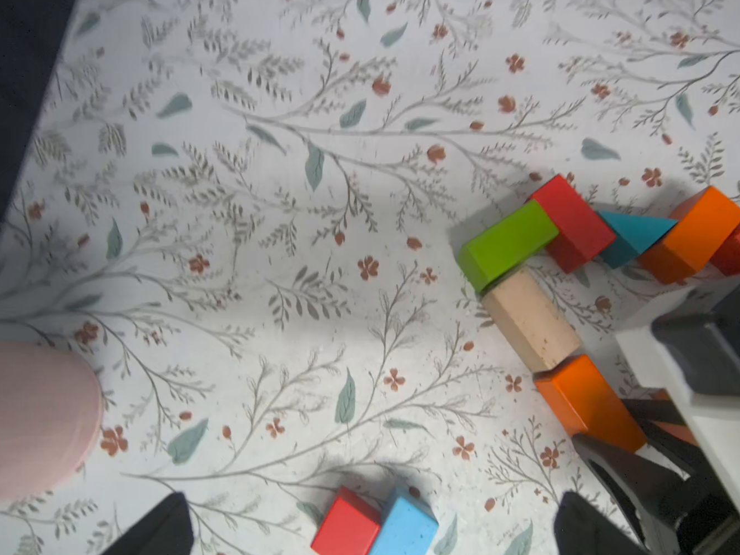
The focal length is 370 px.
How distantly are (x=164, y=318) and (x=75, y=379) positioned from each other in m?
0.062

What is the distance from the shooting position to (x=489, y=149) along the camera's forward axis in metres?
0.307

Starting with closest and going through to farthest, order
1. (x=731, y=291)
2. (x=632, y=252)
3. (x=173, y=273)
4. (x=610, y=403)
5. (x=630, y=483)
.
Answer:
(x=731, y=291), (x=630, y=483), (x=610, y=403), (x=632, y=252), (x=173, y=273)

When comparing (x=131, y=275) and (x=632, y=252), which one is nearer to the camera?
(x=632, y=252)

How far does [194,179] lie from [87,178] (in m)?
0.085

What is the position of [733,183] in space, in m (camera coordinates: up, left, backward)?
(0.068, -0.286, -0.297)

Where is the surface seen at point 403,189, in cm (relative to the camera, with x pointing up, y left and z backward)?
(6.4, -2.6, -29.8)

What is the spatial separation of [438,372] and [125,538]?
210 millimetres

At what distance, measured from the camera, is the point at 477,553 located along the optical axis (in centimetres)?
22.8

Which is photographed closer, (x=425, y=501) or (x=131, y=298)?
(x=425, y=501)

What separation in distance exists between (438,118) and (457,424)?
22.6cm

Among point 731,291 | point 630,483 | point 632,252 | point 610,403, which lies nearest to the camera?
point 731,291

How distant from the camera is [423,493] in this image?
0.238 metres

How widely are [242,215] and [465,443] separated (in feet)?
0.741

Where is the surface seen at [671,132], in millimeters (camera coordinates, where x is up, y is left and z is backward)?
(110, -246, -310)

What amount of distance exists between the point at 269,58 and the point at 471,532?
0.377 metres

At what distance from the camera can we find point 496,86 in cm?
32.4

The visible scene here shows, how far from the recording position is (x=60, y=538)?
9.05 inches

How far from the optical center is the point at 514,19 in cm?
34.3

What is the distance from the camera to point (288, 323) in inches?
10.60

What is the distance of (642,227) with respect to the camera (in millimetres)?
257

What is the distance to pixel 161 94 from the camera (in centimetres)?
32.3

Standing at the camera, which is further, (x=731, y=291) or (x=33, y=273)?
(x=33, y=273)
